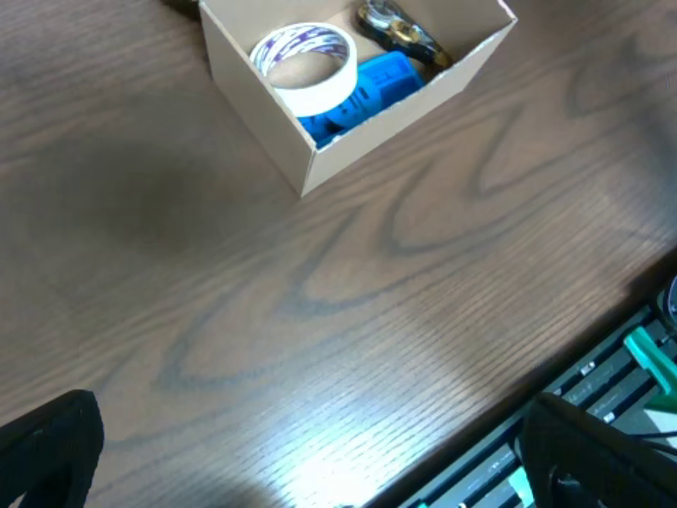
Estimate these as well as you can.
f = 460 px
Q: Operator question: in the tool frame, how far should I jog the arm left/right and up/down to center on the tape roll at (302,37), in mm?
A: left 7 mm; up 67 mm
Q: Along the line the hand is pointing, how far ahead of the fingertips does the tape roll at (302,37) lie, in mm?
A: 379 mm
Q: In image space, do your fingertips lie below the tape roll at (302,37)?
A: yes
